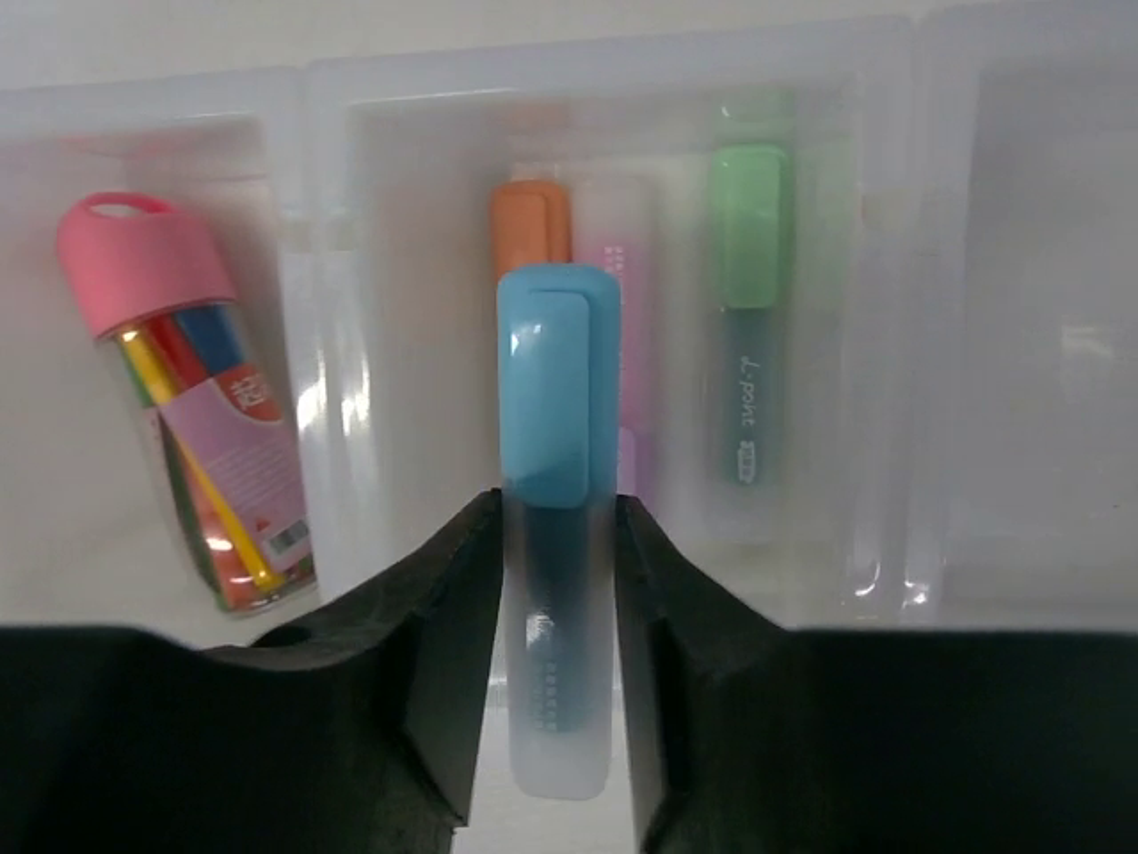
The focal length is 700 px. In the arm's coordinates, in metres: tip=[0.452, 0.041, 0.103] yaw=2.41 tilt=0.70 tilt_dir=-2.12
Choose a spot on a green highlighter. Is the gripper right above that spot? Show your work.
Green highlighter: pixel (749, 267)
Spot straight below the gripper: (557, 511)
Gap right in the picture ≈ 0.042 m
Gap up in the picture ≈ 0.054 m
Picture right, in the arm's axes = (cos(yaw), sin(yaw)) = (cos(2.41), sin(2.41)) = (-0.744, 0.668)
Picture up, in the arm's axes = (-sin(yaw), cos(yaw)) = (-0.668, -0.744)
Move = gap right · picture right + gap up · picture up = 0.042 · (-0.744, 0.668) + 0.054 · (-0.668, -0.744) = (-0.067, -0.012) m
Goal = tip + move = (0.452, 0.041) + (-0.067, -0.012) = (0.385, 0.029) m
Length of the move = √((-0.067)² + (-0.012)²) = 0.068 m
Lined up (within 0.02 m)? 0.068 ≥ 0.02, so no
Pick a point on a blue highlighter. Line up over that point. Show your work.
Blue highlighter: pixel (557, 392)
Spot straight below the gripper: (557, 511)
Gap right in the picture ≈ 0.002 m
Gap up in the picture ≈ 0.027 m
Picture right, in the arm's axes = (cos(yaw), sin(yaw)) = (cos(2.41), sin(2.41)) = (-0.744, 0.668)
Picture up, in the arm's axes = (-sin(yaw), cos(yaw)) = (-0.668, -0.744)
Move = gap right · picture right + gap up · picture up = 0.002 · (-0.744, 0.668) + 0.027 · (-0.668, -0.744) = (-0.020, -0.019) m
Goal = tip + move = (0.452, 0.041) + (-0.020, -0.019) = (0.432, 0.022) m
Length of the move = √((-0.020)² + (-0.019)²) = 0.028 m
Lined up to begin with (within 0.02 m)? 0.028 ≥ 0.02, so no
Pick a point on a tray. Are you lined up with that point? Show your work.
Tray: pixel (605, 68)
Spot straight below the gripper: (557, 511)
Gap right in the picture ≈ 0.008 m
Gap up in the picture ≈ 0.091 m
Picture right, in the arm's axes = (cos(yaw), sin(yaw)) = (cos(2.41), sin(2.41)) = (-0.744, 0.668)
Picture up, in the arm's axes = (-sin(yaw), cos(yaw)) = (-0.668, -0.744)
Move = gap right · picture right + gap up · picture up = 0.008 · (-0.744, 0.668) + 0.091 · (-0.668, -0.744) = (-0.067, -0.062) m
Goal = tip + move = (0.452, 0.041) + (-0.067, -0.062) = (0.385, -0.021) m
Length of the move = √((-0.067)² + (-0.062)²) = 0.091 m
Lined up (within 0.02 m)? 0.091 ≥ 0.02, so no
